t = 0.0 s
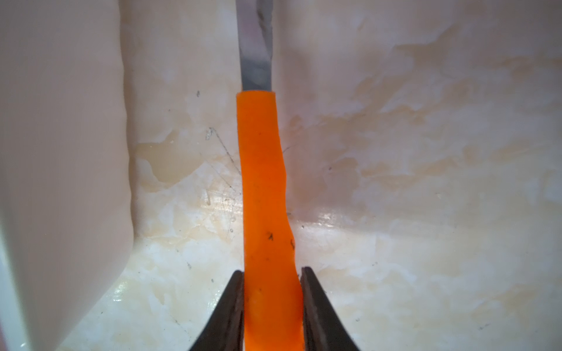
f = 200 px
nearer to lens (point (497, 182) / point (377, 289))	Point (497, 182)
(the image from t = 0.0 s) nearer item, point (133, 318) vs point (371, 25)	Point (371, 25)
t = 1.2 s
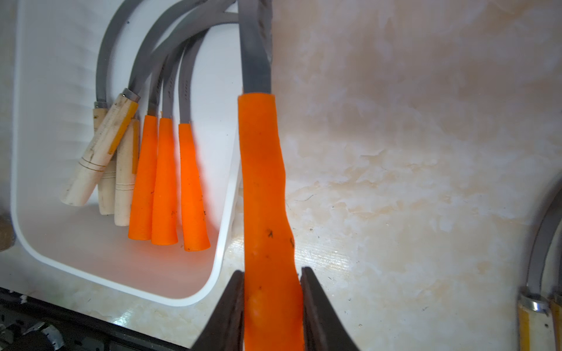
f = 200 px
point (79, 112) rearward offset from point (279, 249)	17.4 cm
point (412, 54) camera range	21.0 cm
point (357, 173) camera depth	22.7 cm
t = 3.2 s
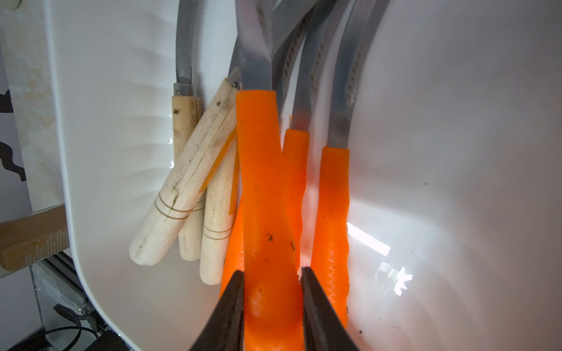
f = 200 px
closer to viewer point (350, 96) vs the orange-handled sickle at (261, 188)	The orange-handled sickle at (261, 188)
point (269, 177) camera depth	8.2 cm
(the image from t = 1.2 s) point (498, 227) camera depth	20.8 cm
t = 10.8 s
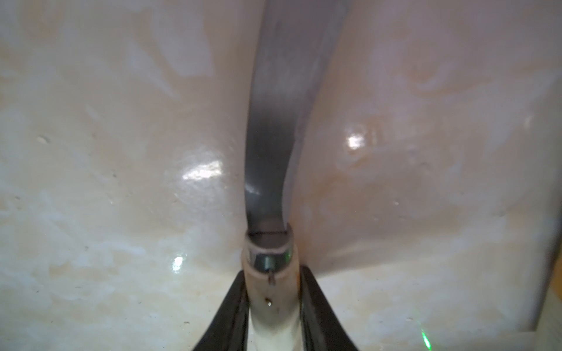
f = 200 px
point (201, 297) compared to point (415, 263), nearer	Point (415, 263)
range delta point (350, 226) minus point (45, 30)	2.8 cm
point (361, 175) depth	6.8 cm
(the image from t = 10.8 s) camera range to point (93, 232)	8.9 cm
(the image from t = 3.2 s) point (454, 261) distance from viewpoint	11.2 cm
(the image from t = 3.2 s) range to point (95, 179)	14.2 cm
